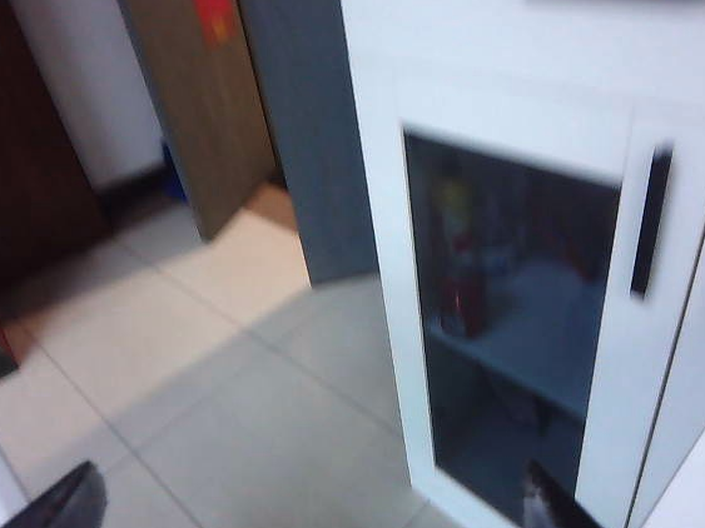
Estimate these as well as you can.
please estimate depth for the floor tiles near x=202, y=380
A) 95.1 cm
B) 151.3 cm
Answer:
B
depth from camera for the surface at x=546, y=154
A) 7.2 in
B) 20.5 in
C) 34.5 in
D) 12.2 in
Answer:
B
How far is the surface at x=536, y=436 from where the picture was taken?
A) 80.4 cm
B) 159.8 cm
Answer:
A
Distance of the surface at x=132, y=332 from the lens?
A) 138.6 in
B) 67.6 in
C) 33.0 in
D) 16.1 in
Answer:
B
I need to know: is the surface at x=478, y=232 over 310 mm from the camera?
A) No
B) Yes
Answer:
B
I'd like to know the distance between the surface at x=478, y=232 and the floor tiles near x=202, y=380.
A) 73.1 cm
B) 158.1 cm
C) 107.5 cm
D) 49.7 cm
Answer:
C
